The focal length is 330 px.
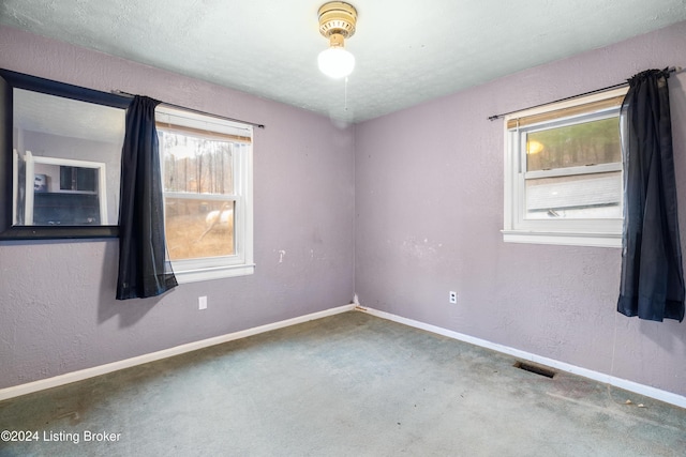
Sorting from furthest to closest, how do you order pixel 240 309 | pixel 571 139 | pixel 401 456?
pixel 240 309
pixel 571 139
pixel 401 456

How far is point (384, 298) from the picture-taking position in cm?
380

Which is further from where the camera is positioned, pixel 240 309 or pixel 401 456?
pixel 240 309

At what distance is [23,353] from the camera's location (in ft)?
6.99

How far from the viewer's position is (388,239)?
373 centimetres

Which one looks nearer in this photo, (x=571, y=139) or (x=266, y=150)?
(x=571, y=139)

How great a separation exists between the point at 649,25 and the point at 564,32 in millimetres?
471

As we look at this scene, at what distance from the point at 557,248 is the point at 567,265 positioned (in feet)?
0.46

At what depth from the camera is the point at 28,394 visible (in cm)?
211

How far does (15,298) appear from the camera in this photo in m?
2.11

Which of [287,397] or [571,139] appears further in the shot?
[571,139]

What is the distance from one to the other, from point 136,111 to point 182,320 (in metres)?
1.68

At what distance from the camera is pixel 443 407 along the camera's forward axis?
1987 millimetres

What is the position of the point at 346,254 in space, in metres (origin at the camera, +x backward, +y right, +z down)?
(-4.05, 0.05, 0.32)

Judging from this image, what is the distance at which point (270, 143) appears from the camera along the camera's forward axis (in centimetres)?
331

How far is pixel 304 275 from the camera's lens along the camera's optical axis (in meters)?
3.62

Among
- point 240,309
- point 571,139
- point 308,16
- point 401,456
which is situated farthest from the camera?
point 240,309

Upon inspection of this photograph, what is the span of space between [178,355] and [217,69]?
233cm

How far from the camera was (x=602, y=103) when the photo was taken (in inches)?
89.4

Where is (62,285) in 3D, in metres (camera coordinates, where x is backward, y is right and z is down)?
(-2.25, -1.91, 0.39)

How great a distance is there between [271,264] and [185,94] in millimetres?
1707

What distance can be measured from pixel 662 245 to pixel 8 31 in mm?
4169

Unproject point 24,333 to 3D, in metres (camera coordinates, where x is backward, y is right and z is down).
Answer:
(-2.14, -2.06, 0.68)
